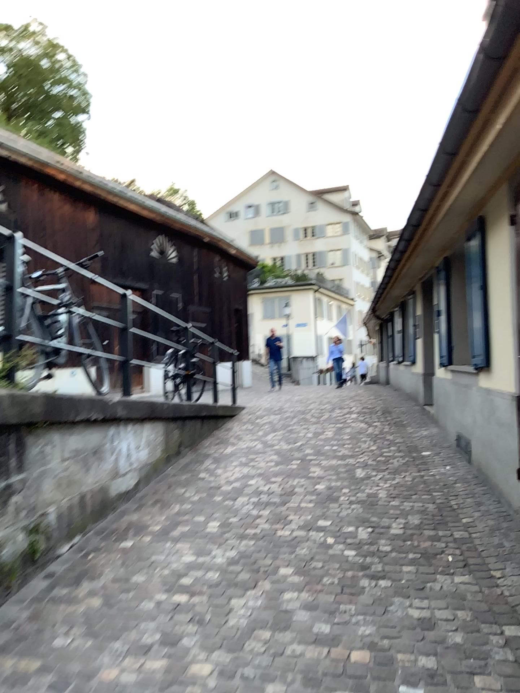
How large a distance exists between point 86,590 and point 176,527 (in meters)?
1.02

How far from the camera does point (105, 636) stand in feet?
8.78

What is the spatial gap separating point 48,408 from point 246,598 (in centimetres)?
163

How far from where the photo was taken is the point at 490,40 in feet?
8.66

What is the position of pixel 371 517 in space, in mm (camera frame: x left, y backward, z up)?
(-814, -4184, -1292)

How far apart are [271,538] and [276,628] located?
1092mm

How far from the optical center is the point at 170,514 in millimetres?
4391

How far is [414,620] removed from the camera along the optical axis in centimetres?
276

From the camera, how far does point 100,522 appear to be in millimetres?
4258

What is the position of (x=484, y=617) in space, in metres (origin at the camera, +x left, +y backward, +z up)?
(-1.09, -2.78, -1.34)

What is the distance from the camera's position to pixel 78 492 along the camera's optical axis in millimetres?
3998

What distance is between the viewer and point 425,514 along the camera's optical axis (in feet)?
13.8

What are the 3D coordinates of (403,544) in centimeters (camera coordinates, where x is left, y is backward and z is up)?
(-92, -366, -130)

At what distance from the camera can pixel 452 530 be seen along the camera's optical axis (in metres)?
3.86

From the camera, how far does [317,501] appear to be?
15.1 ft

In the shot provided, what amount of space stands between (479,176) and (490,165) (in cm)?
24
